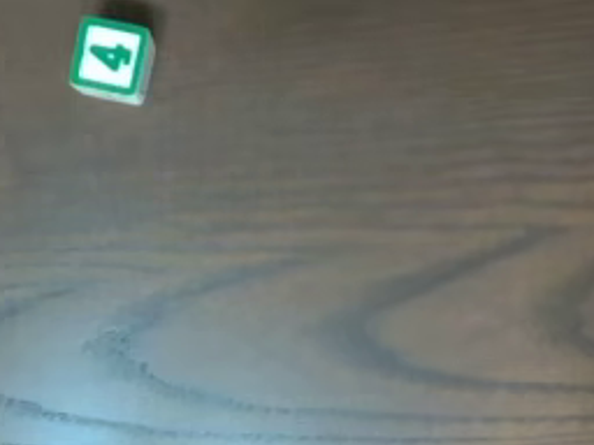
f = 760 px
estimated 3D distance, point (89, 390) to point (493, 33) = 24.6 centimeters
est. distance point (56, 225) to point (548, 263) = 22.8 centimeters
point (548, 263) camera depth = 36.9 centimeters
